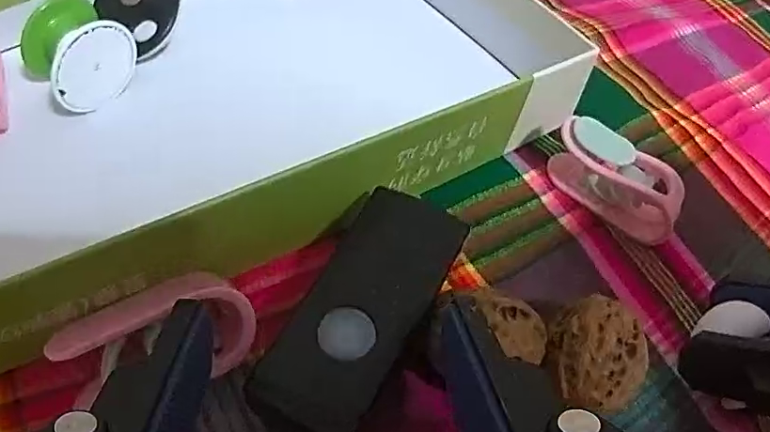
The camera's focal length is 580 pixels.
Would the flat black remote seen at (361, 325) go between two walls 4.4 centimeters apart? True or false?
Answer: True.
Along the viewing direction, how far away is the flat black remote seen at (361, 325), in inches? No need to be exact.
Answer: Depth: 5 inches.
